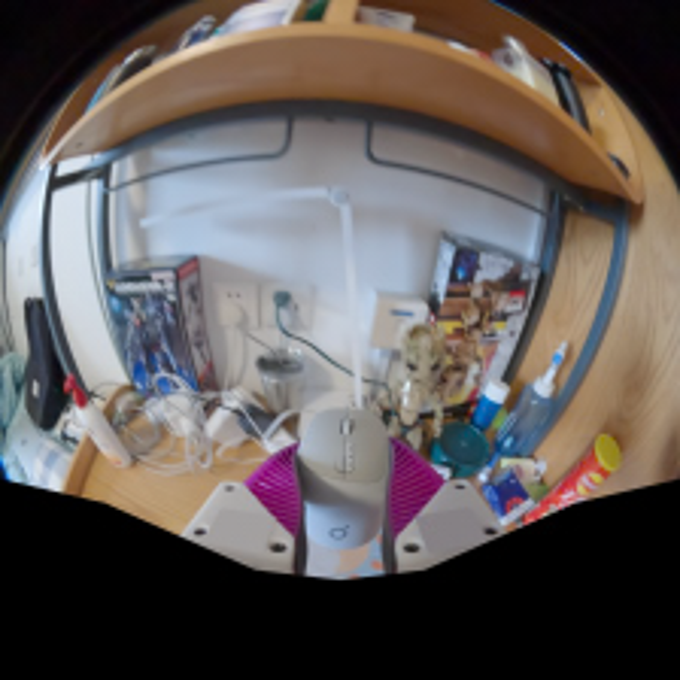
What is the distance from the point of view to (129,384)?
0.50 m

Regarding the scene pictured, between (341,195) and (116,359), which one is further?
(116,359)

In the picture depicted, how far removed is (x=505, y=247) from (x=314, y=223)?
36.5 centimetres

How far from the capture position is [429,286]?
46.6cm

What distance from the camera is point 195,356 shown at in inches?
18.04

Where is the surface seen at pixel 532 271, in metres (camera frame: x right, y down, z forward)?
(0.343, -0.121, 0.370)

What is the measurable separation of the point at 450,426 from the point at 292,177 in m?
0.54

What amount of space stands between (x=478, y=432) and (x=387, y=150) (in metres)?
0.55

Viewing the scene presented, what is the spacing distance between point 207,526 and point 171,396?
19.13 inches

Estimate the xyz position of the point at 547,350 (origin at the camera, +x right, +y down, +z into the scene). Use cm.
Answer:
(42.9, 2.4, 42.3)

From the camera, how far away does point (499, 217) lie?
39.4cm

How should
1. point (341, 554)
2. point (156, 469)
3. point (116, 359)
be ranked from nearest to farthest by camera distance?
point (341, 554), point (156, 469), point (116, 359)

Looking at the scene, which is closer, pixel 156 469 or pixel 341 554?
pixel 341 554

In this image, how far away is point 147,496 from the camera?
302 millimetres

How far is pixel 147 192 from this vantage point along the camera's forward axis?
1.123 feet

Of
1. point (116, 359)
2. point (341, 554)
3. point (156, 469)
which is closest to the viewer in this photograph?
point (341, 554)

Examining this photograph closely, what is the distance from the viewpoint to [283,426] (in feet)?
1.62

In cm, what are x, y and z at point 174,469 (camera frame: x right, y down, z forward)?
(-30.4, 23.8, 37.1)

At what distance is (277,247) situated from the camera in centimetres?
42.5

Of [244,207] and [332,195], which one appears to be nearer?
[332,195]

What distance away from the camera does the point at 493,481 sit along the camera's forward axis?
1.262 feet

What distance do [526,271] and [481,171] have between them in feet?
0.64

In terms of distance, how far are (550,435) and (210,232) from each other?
2.491 feet
